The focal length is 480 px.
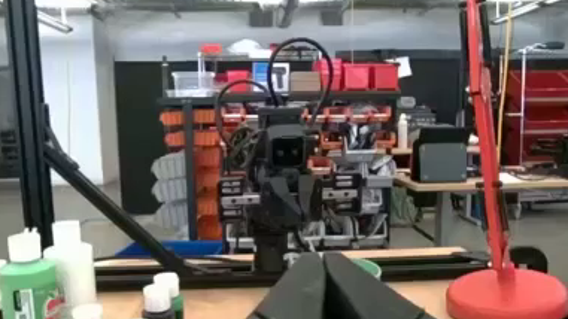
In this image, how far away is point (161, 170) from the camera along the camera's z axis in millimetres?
2729

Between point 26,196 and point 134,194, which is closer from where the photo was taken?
point 26,196

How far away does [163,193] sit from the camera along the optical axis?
2.73 metres

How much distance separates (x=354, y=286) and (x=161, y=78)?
4413 millimetres

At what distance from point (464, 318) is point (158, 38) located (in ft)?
15.67

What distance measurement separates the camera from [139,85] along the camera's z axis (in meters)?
4.27

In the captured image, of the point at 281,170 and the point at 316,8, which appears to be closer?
the point at 281,170

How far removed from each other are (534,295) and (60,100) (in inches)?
196.10

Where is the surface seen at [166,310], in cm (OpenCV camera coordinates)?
(-11.8, 15.1, 47.1)

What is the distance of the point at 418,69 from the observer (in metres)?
4.76

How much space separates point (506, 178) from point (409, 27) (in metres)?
3.03

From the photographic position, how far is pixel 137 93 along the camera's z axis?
425.2 centimetres

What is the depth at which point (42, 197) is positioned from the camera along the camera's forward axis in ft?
2.37

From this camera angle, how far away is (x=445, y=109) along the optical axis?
4.76m

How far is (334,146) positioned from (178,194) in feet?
3.15

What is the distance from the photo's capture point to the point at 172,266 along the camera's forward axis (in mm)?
740

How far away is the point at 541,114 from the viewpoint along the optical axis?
13.871 ft

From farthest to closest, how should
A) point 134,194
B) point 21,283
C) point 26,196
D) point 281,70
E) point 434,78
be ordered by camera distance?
point 434,78, point 134,194, point 281,70, point 26,196, point 21,283

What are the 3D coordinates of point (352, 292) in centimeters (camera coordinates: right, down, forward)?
(1.2, 2.3, 8.2)

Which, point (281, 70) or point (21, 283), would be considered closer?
point (21, 283)

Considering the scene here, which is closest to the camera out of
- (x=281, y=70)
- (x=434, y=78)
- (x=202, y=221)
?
(x=281, y=70)

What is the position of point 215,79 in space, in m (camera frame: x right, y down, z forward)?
(-0.395, -0.454, 2.806)

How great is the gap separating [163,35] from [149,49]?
0.20 meters
